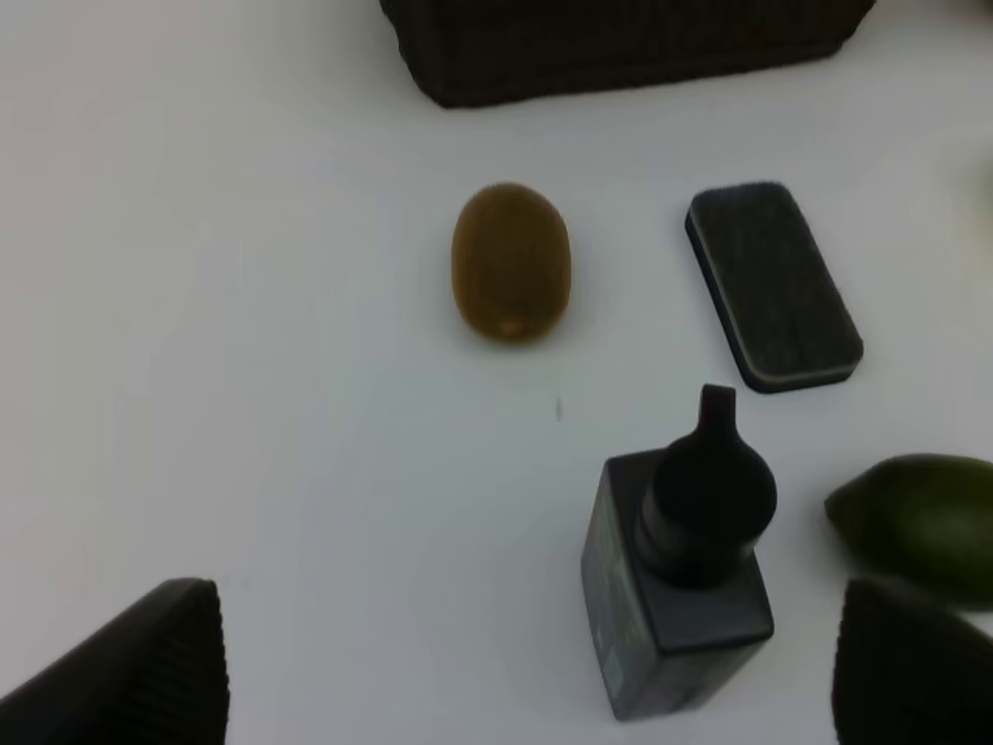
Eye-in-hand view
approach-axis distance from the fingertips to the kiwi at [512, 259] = 29.5 centimeters.
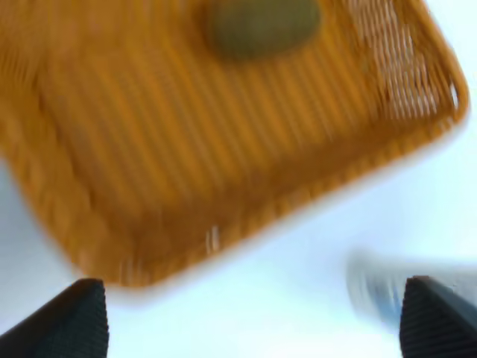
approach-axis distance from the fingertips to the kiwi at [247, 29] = 22.4 centimeters.
